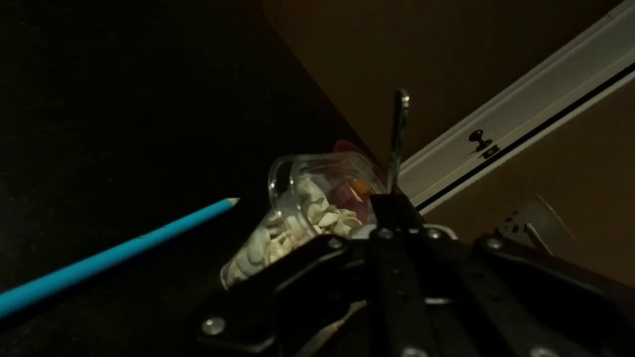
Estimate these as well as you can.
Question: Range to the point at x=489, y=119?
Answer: About 152.6 centimeters.

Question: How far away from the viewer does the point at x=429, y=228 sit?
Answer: About 13.2 centimeters.

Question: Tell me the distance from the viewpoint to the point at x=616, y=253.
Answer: About 96.1 centimeters.

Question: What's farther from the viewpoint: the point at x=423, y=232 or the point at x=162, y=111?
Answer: The point at x=162, y=111.

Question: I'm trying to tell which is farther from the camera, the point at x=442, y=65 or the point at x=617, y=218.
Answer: The point at x=442, y=65.

